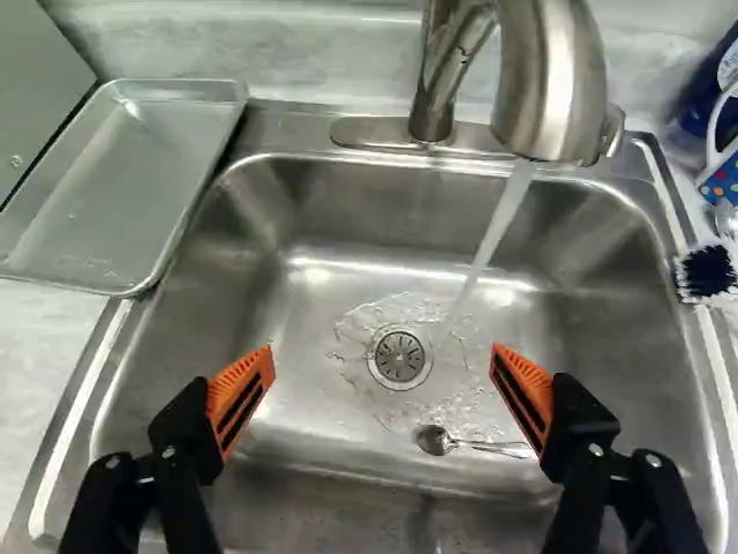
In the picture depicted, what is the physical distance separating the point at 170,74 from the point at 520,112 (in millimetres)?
516

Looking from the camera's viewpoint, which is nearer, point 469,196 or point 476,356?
point 469,196

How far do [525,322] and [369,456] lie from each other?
0.33 m

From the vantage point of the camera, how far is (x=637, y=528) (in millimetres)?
92

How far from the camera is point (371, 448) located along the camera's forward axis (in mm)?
412

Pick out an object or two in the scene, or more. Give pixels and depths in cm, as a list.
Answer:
- sink basin [313, 296]: 49.7 cm
- shallow metal tray [115, 192]: 33.3 cm
- spoon [461, 442]: 41.4 cm
- faucet [554, 85]: 11.7 cm

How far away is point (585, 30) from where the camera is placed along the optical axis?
113 millimetres

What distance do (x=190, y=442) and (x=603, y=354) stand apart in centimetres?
43.8

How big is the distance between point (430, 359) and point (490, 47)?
0.44 metres

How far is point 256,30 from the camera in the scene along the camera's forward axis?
340mm

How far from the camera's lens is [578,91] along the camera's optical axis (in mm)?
116

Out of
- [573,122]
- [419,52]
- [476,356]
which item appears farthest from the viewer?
[476,356]

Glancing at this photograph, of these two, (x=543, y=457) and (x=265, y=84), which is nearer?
(x=543, y=457)

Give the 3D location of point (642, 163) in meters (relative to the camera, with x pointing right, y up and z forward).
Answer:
(0.337, 0.162, 0.344)

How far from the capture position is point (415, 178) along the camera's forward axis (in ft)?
1.19

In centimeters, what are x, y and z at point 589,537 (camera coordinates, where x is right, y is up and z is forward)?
(6.0, -7.2, 7.6)

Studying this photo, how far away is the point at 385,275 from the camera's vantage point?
505mm

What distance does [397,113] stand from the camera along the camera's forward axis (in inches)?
14.96
